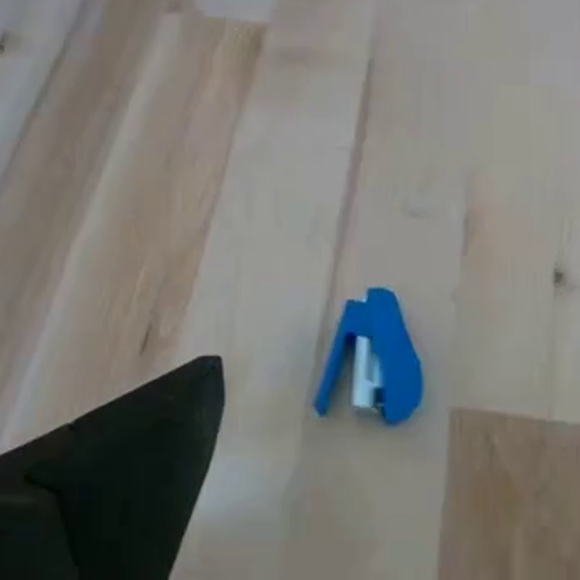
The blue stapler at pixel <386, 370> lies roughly 44 millimeters from the fingertips.
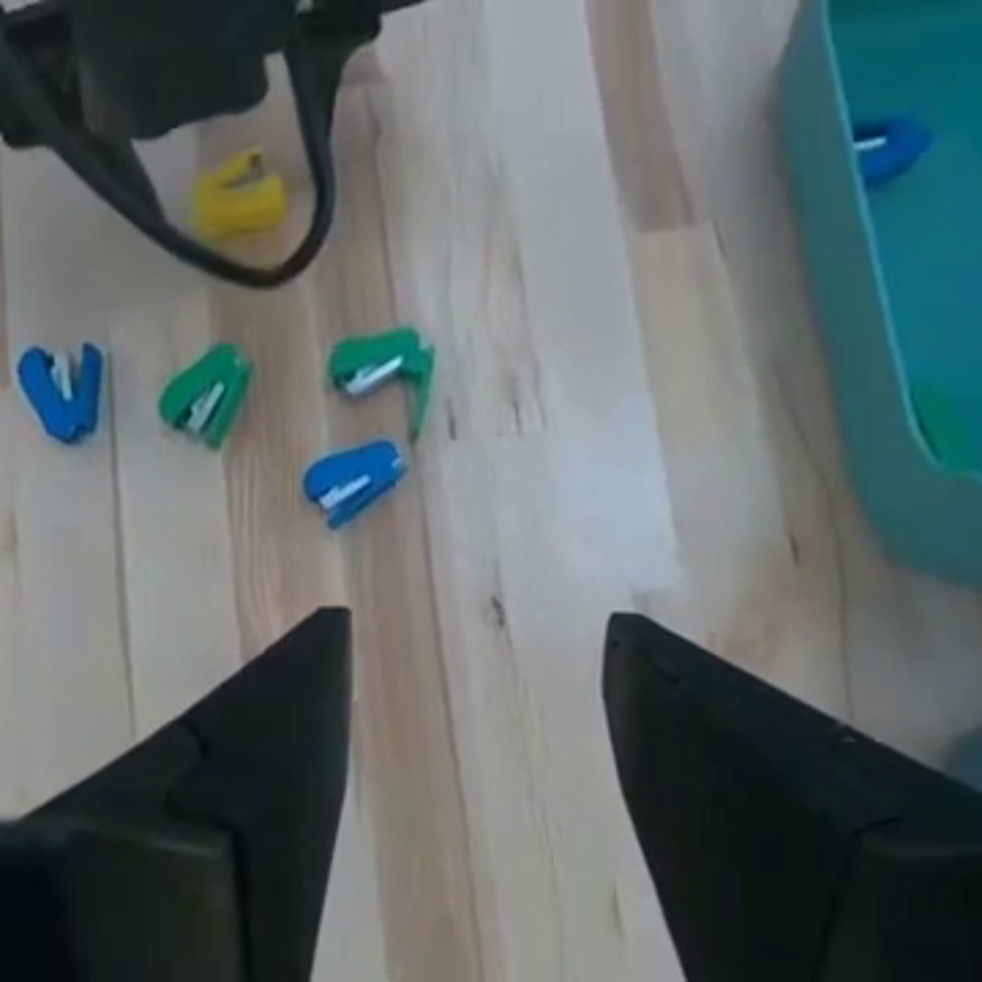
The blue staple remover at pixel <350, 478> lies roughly 234 millimeters from the fingertips.
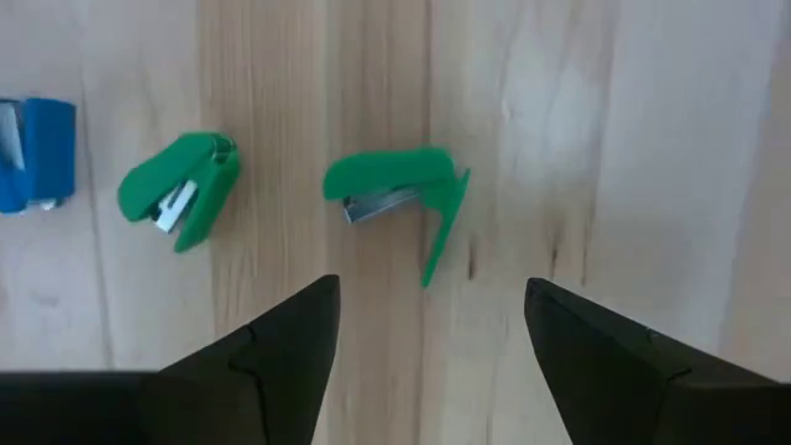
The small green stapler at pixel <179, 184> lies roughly 87 millimeters from the fingertips.
